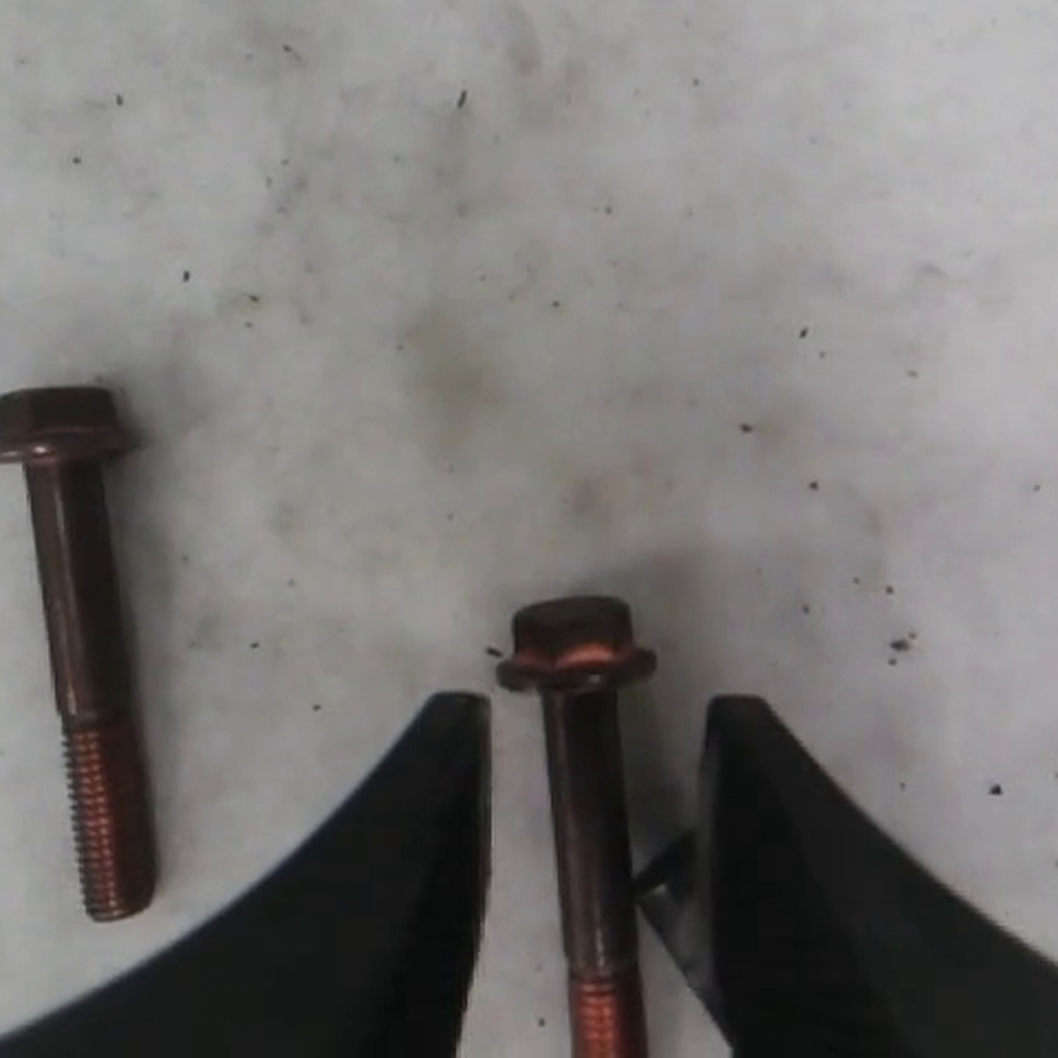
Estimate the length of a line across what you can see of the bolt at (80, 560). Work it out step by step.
Actual span: about 6.9 cm
Opposite edges: (40, 388), (155, 877)
Apparent span = sqrt((155 - 40)^2 + (877 - 388)^2) = 502 px
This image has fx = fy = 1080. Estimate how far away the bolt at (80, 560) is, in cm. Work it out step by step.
Distance = focal length * actual span / apparent span = 1080 * 6.9 / 502 = 14.8 cm
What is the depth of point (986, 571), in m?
0.139
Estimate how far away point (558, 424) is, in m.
0.149
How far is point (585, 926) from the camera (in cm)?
13.6
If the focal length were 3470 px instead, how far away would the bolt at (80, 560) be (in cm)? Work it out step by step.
Distance = focal length * actual span / apparent span = 3470 * 6.9 / 502 = 47.7 cm
